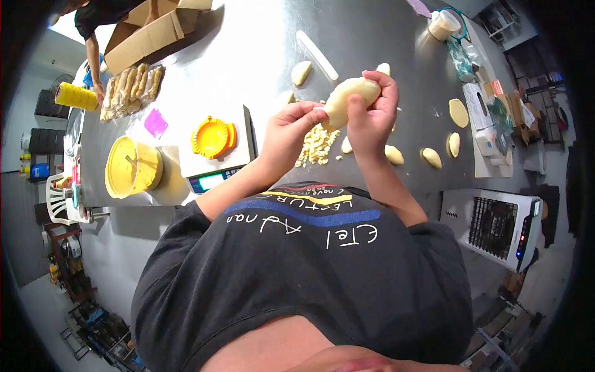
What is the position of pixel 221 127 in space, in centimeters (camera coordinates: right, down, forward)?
(-17.8, -15.8, 44.1)

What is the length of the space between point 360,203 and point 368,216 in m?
0.030

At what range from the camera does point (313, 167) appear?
0.521 metres

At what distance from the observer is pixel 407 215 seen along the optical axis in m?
0.269

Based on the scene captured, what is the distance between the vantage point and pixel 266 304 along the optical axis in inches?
5.51

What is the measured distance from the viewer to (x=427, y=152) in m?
0.489

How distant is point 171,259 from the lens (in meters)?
0.190

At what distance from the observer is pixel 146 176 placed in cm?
45.7

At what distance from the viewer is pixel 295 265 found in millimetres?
167

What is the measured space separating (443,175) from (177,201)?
1.905 m

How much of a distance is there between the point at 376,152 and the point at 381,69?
456mm

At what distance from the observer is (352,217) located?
207 mm

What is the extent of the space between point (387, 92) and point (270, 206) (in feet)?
0.620

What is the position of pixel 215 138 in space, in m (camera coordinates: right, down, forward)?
(-0.192, -0.128, 0.440)

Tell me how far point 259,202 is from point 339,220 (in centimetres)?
9.3

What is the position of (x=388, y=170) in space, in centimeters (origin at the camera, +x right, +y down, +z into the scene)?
(13.7, -2.7, 24.2)

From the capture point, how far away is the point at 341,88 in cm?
19.1
